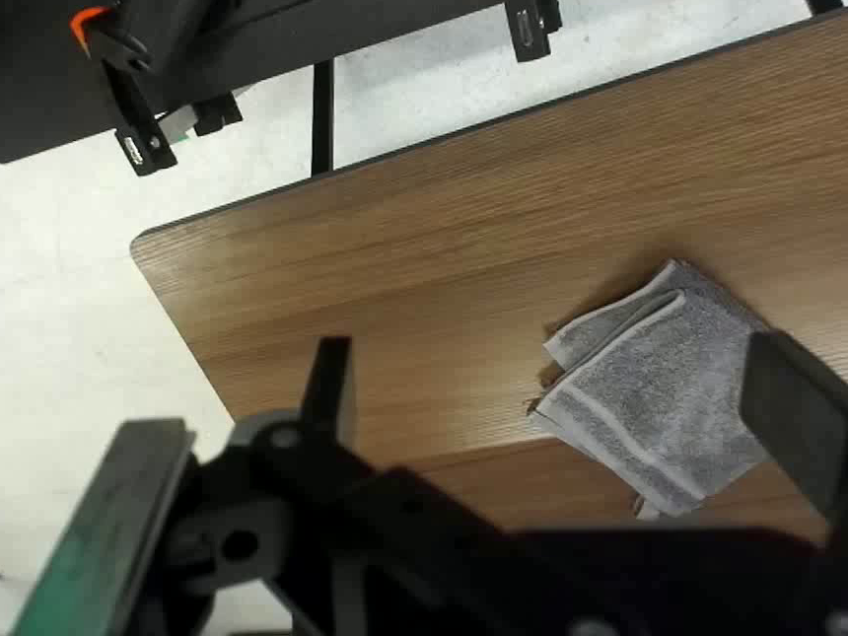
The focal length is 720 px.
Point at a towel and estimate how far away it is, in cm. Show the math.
Location: (639, 405)
Edges: (581, 316), (758, 461)
Apparent span = √((758 − 581)² + (461 − 316)²) = 229 px
True span ≈ 19.3 cm
Distance from the camera = focal length × true span ÷ apparent span = 720 × 19.3 ÷ 229 = 60.7 cm
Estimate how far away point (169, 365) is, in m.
1.718
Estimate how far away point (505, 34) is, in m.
1.166
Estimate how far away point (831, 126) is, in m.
0.461
